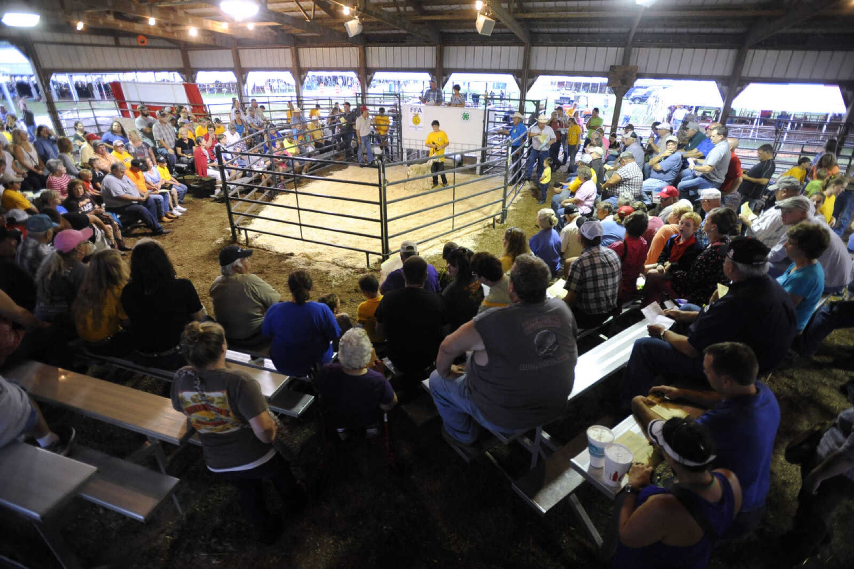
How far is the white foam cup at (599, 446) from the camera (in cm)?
206.8
